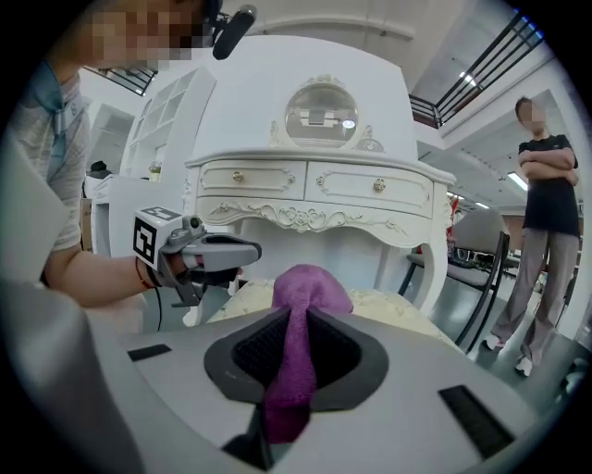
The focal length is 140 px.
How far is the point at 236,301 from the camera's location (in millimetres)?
189

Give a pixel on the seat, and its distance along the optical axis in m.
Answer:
(399, 305), 0.197 m

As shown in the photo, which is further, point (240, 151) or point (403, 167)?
point (240, 151)

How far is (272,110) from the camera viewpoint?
747mm

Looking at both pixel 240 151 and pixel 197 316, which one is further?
pixel 197 316

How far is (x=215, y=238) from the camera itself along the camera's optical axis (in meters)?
0.21

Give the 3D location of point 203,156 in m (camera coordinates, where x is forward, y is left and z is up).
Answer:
(0.402, 0.336, 0.291)

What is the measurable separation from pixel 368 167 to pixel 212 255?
1.374 ft

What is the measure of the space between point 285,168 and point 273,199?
0.325 ft

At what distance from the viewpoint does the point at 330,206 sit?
0.38 meters

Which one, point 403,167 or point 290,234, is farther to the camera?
point 290,234

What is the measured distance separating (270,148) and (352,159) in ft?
0.79

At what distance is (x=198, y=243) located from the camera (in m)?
0.17

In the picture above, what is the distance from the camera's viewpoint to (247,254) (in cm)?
18.2

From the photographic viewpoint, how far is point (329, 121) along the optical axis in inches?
28.58

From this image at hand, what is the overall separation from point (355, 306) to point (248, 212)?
37.4 centimetres

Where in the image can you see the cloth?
(298, 342)

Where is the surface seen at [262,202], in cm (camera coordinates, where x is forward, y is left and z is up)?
(40.5, 10.8, 10.9)

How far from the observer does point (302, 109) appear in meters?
0.73
